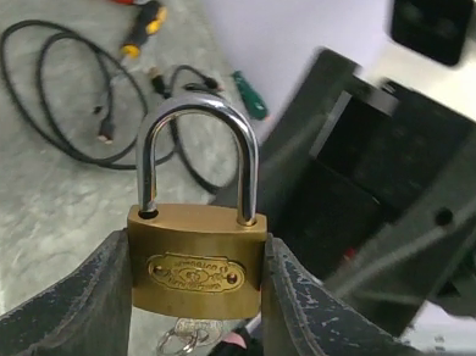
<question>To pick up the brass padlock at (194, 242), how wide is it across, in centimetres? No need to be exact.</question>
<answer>It's about 3 cm across.</answer>
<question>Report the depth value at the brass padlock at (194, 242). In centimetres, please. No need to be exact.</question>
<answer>Maybe 13 cm.</answer>
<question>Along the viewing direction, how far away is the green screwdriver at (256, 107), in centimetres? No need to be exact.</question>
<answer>Roughly 82 cm from the viewpoint.</answer>
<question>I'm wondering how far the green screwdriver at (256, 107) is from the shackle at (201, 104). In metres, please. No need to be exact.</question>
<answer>0.70 m or so.</answer>
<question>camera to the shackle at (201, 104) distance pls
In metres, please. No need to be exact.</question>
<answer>Maybe 0.12 m.</answer>
